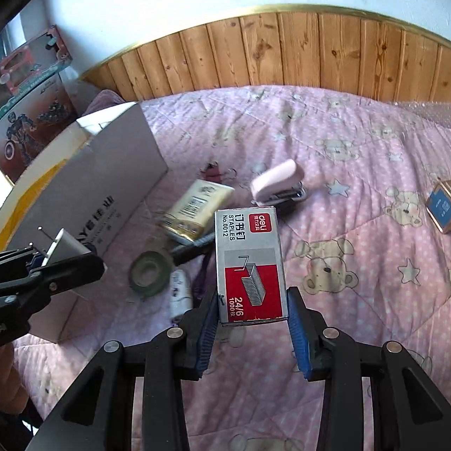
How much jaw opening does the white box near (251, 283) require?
3.6cm.
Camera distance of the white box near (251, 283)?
11.2cm.
